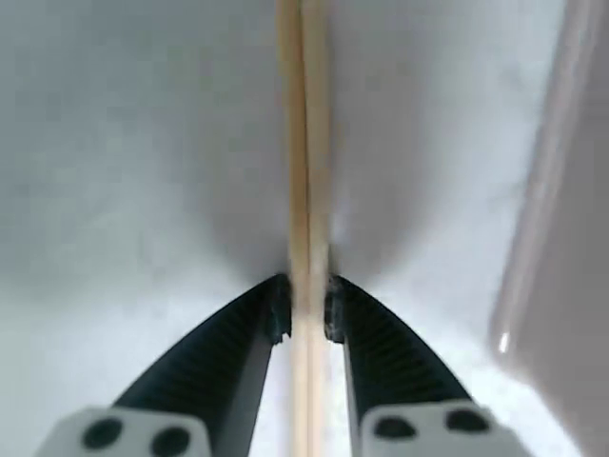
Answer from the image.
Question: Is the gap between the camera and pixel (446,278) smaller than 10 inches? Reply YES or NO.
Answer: YES.

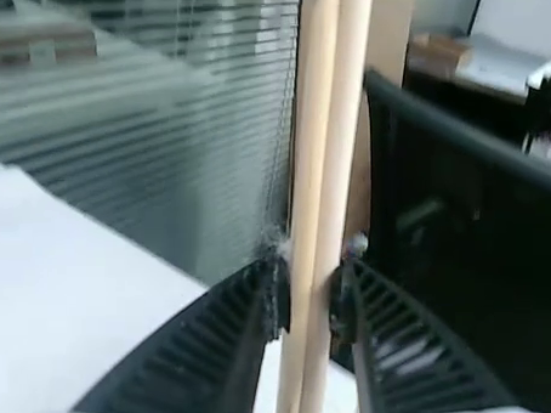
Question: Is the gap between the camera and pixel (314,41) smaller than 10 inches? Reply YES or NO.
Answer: YES.

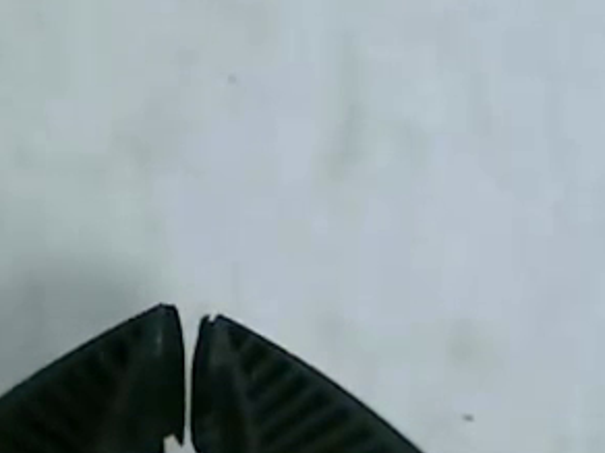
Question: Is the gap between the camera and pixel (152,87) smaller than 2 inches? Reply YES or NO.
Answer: NO.

